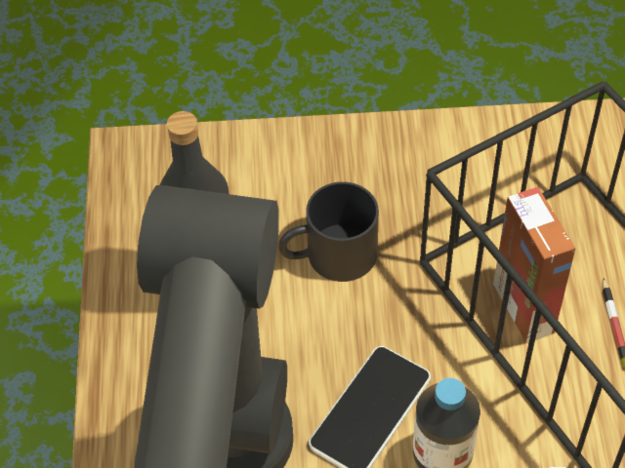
The mug at pixel (338, 220) lies at roughly 1.61 meters from the camera.
The 3D distance between the box at pixel (534, 258) and the bottle at pixel (445, 425) comes to 0.20 meters.
From the viewpoint of this photo, the phone at pixel (369, 409) is 1.47 meters away.
